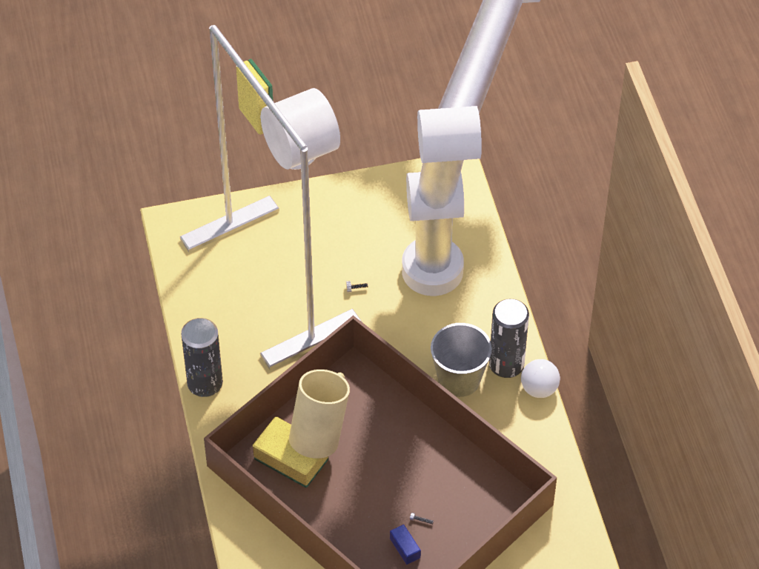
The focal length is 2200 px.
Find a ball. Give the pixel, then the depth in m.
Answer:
(540,378), 3.198 m

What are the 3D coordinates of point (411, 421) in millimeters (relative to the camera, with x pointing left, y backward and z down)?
(-47, -3212, 199)

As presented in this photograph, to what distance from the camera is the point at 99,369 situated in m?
4.046

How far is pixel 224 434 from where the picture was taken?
10.299 ft

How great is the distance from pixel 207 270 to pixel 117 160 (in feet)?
3.357

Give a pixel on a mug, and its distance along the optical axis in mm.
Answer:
[319, 413], 3064 mm

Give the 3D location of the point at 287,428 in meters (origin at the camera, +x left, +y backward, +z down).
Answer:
(0.132, -3.159, 0.207)

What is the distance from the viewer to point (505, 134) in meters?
4.386

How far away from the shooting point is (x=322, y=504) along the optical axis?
312.7 cm

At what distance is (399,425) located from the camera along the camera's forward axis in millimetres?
3207

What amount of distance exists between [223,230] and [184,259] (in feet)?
0.251

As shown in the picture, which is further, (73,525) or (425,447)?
(73,525)

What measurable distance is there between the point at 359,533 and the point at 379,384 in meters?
0.254

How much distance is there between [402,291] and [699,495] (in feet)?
1.953

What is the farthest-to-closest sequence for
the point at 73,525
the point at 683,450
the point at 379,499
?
the point at 73,525, the point at 683,450, the point at 379,499

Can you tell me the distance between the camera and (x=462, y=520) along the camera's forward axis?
3112 mm

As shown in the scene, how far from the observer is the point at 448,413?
319.2 centimetres

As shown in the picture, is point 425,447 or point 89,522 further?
point 89,522

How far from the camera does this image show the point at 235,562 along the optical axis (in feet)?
10.086
